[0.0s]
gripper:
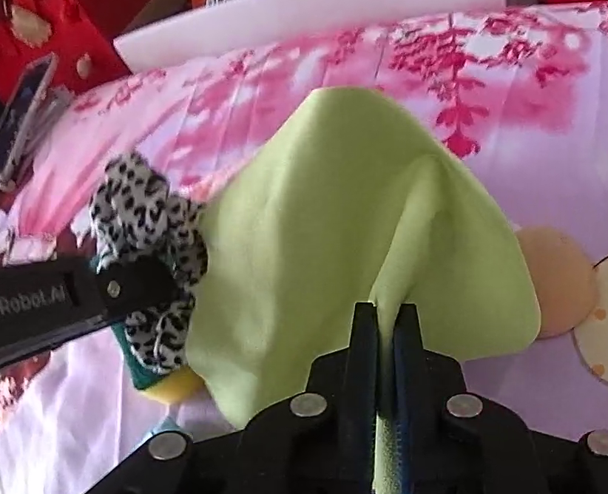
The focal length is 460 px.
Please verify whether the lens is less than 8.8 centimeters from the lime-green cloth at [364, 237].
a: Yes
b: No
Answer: b
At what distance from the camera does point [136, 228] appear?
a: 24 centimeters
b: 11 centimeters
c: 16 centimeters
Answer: c
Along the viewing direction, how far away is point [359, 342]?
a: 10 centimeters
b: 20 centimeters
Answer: a
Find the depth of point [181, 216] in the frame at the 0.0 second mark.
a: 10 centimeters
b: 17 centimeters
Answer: b
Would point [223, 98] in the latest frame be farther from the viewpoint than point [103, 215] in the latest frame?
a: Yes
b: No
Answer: a
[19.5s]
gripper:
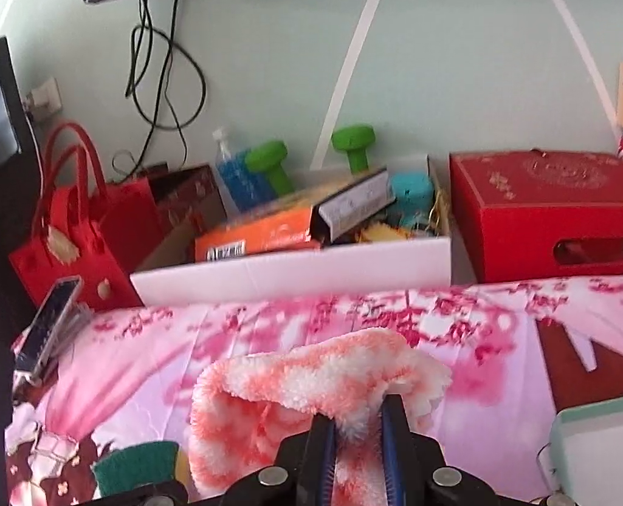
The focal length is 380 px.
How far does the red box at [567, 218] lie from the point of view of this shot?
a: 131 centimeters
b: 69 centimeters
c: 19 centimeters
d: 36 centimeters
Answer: d
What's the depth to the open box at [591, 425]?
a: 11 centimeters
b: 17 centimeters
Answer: b
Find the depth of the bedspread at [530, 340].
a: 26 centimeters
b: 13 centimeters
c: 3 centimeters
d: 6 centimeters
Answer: a
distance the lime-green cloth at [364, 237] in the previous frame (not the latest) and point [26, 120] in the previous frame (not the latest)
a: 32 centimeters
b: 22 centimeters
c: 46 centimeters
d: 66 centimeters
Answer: c
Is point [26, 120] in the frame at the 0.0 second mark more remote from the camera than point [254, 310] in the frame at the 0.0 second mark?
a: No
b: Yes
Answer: b
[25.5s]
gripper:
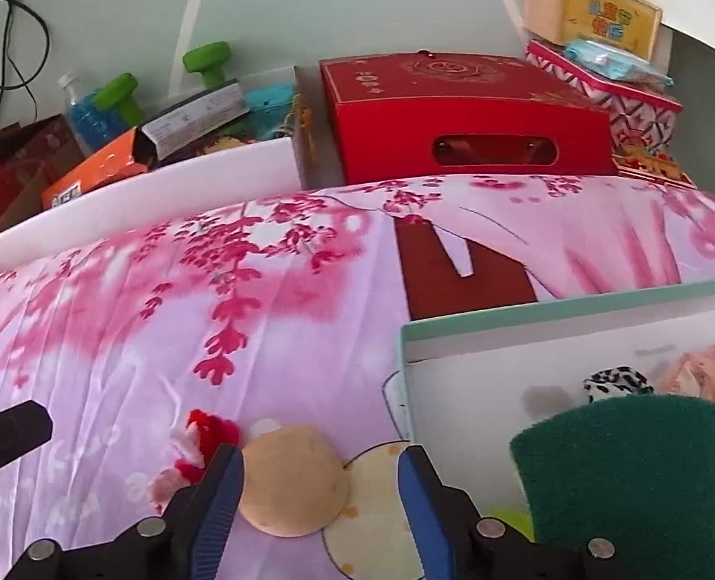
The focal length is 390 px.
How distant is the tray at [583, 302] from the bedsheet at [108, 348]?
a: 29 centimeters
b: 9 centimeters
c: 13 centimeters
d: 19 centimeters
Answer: a
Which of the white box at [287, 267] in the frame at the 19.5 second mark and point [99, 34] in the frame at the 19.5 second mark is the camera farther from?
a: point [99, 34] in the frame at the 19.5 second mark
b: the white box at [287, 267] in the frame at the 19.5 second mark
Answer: a
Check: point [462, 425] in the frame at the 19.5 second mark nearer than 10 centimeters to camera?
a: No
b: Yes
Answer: a
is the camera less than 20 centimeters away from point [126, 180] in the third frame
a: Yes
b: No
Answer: b
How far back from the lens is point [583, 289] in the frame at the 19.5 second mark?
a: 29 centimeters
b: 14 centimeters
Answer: a
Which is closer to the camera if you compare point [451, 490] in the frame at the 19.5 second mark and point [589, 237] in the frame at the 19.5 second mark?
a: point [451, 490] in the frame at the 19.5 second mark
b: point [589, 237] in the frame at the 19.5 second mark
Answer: a
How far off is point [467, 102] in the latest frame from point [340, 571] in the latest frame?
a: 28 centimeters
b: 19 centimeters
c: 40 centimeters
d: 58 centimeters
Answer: c
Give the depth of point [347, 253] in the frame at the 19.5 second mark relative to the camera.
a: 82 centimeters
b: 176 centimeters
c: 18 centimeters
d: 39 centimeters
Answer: d
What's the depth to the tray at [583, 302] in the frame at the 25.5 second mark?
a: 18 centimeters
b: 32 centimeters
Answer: a
